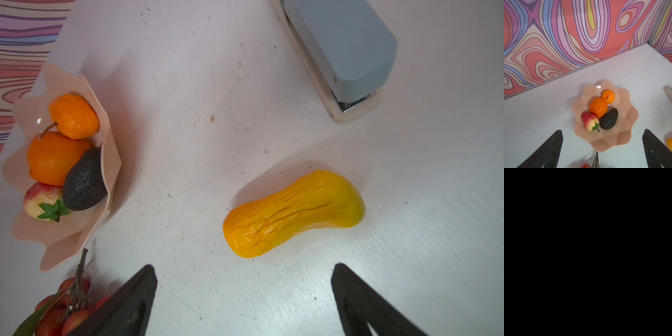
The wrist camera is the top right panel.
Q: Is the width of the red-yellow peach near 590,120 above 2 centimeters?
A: Yep
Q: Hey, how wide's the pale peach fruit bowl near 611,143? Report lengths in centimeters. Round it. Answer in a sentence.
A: The physical width of the pale peach fruit bowl near 611,143 comes out to 24 centimeters.
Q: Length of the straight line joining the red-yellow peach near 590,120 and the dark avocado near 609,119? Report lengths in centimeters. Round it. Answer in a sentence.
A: The direct distance between the red-yellow peach near 590,120 and the dark avocado near 609,119 works out to 7 centimeters.
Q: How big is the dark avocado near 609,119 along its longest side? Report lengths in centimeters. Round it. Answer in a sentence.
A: The longest side of the dark avocado near 609,119 is approximately 9 centimeters.
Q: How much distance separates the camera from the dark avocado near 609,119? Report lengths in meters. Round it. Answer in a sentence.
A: Along the camera's viewing axis, the dark avocado near 609,119 is 0.36 meters out.
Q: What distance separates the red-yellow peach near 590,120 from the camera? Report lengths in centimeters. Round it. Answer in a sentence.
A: The camera sees the red-yellow peach near 590,120 at a depth of 34 centimeters.
